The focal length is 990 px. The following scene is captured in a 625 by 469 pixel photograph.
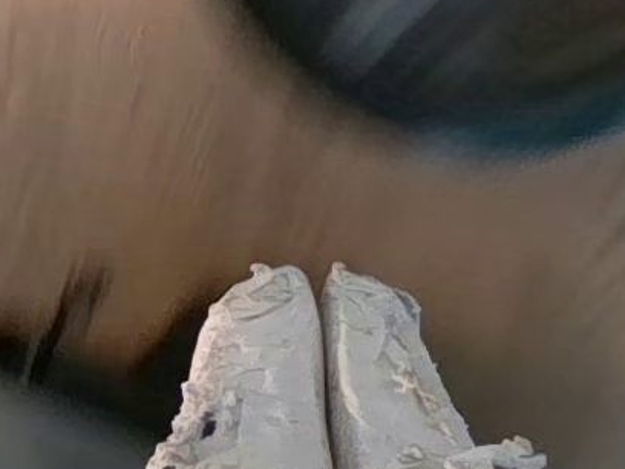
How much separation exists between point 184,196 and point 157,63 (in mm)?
100

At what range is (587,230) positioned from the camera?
2.144 feet

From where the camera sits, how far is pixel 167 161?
76.2 cm

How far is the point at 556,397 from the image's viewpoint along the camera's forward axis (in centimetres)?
68.7

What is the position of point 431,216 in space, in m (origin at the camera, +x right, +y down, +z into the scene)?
(0.079, -0.010, 0.692)

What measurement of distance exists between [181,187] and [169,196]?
0.046 feet

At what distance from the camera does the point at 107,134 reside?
77.7 centimetres

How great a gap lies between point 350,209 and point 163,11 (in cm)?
19.8

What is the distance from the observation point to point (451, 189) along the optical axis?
0.683 m

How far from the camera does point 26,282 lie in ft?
2.778

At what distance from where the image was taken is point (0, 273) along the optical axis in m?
0.856

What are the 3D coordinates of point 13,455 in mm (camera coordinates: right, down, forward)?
(-176, 129, 554)

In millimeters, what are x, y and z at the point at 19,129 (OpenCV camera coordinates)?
(-243, -85, 810)

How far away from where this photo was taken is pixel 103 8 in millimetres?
753

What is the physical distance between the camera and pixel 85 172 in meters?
0.794
